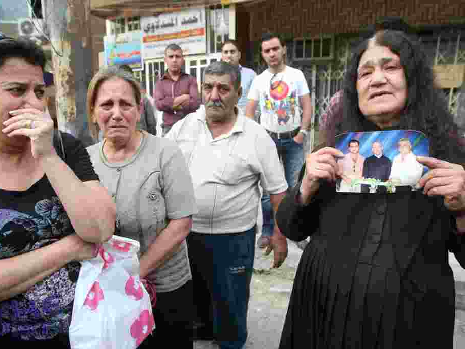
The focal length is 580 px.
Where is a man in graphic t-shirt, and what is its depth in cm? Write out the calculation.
Location: (281, 115)
Opposite edges: (267, 245), (277, 36)
Apparent span = sqrt((277 - 267)**2 + (245 - 36)**2) = 209 px
Physical span ~ 166.1 cm
Distance = focal length * physical span / apparent span = 580 * 166.1 / 209 = 460.9 cm
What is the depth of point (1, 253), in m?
1.939
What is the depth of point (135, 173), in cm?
245.2
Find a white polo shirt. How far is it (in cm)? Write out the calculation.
Location: (228, 171)
Opposite edges: (202, 105), (245, 229)
Apparent span = sqrt((245 - 202)**2 + (229 - 105)**2) = 131 px
Physical span ~ 66.6 cm
Distance = focal length * physical span / apparent span = 580 * 66.6 / 131 = 294.9 cm
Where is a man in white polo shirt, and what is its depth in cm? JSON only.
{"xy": [228, 207], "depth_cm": 293.6}
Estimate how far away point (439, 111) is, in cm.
205.2
